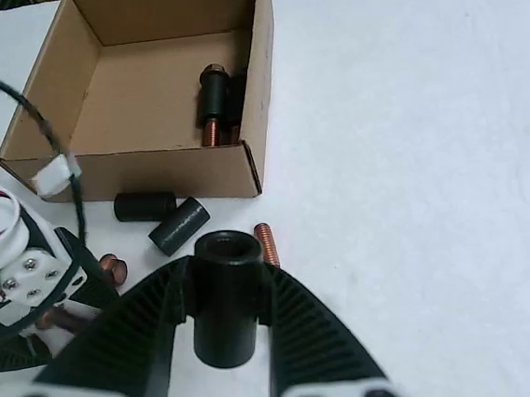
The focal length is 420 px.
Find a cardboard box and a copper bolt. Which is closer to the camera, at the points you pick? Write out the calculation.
Cardboard box: at (126, 50), depth: about 34.6 cm
Copper bolt: at (116, 267), depth: about 23.7 cm
Depths: 23.7 < 34.6
Closer: copper bolt
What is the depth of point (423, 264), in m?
0.217
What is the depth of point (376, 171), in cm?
24.8
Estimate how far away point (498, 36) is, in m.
0.277
